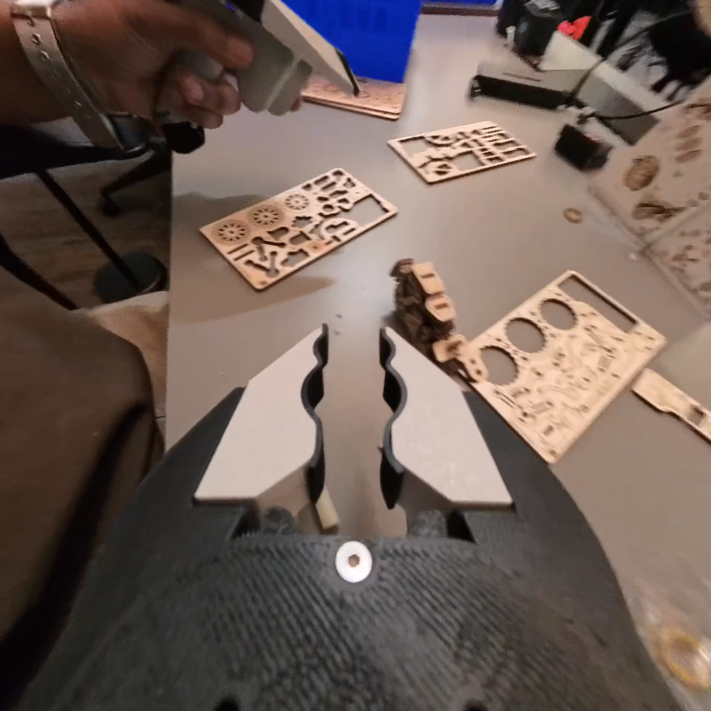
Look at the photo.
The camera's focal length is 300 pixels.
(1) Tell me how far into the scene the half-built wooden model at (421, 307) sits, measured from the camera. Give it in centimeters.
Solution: 20.4cm
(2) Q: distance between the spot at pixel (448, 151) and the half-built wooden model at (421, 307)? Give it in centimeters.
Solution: 27.4cm
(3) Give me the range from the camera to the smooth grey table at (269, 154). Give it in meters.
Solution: 0.335m
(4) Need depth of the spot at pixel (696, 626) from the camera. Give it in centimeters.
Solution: 15.1cm
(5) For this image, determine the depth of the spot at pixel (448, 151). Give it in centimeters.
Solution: 36.0cm
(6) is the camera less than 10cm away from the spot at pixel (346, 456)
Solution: Nope
